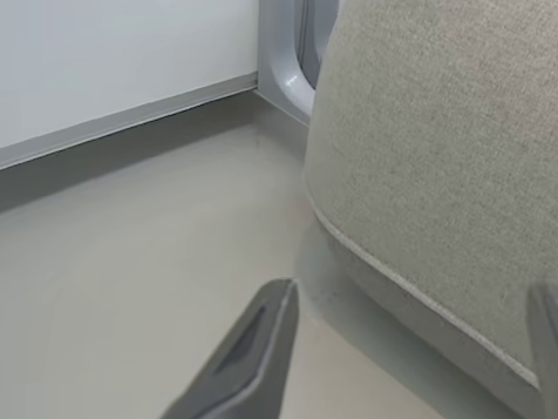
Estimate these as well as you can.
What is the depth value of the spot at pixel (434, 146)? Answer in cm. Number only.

33.2

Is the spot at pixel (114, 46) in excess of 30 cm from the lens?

yes

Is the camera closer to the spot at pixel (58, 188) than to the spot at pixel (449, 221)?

no

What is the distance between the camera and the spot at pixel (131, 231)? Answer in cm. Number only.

58.1

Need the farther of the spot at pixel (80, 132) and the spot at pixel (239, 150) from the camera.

spot at pixel (239, 150)

